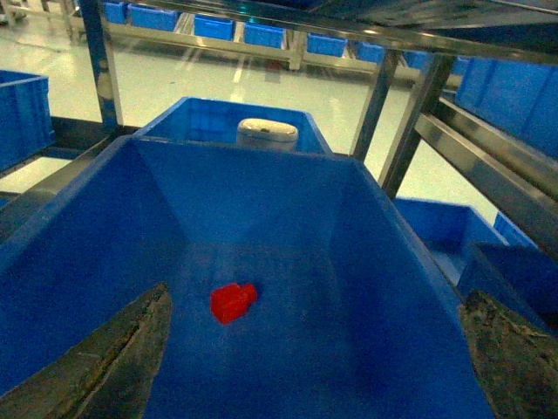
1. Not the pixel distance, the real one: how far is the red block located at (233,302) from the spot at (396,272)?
202 millimeters
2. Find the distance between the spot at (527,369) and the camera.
76 millimeters
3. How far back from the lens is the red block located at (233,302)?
437 millimeters
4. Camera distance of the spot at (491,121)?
813 millimeters
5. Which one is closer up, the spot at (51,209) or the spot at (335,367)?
the spot at (51,209)
